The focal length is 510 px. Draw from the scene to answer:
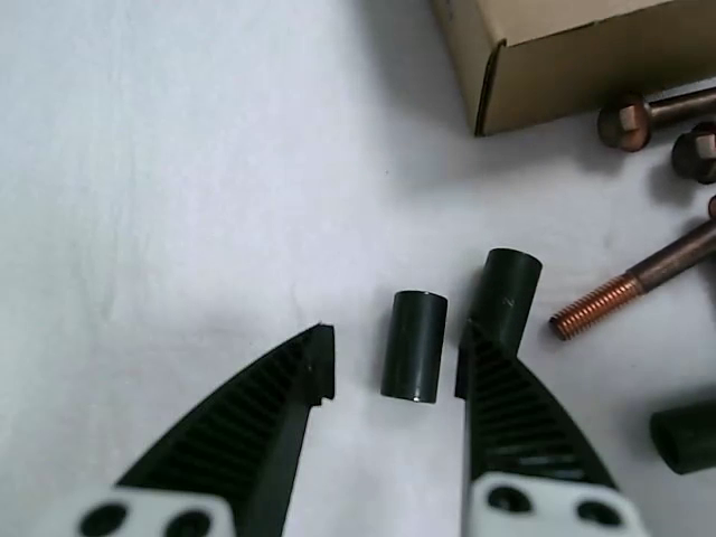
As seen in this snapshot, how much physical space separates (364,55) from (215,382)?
13.5cm

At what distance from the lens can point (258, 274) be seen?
18.2 centimetres

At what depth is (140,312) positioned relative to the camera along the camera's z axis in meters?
0.184

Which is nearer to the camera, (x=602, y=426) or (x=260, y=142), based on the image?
(x=602, y=426)

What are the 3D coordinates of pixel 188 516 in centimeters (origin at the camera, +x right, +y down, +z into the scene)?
(-2.3, 3.6, 7.2)

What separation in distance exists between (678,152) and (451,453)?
0.123 m

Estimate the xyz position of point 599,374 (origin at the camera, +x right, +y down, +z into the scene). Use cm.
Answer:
(8.0, 3.5, 16.2)

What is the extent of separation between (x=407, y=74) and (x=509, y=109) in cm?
4.5

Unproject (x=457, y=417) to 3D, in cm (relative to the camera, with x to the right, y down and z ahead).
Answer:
(3.5, 5.0, 16.4)

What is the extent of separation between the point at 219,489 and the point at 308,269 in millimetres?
106

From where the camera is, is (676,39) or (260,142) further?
(260,142)

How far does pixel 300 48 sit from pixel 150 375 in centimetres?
13.7

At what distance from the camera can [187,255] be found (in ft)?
0.613

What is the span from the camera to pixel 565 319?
0.160m

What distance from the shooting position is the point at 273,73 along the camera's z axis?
0.662 ft

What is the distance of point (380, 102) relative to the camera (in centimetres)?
19.3

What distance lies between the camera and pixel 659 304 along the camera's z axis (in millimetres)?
165

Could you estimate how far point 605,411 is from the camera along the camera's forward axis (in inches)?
6.29

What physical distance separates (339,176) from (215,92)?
6.3cm

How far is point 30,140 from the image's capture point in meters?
0.207
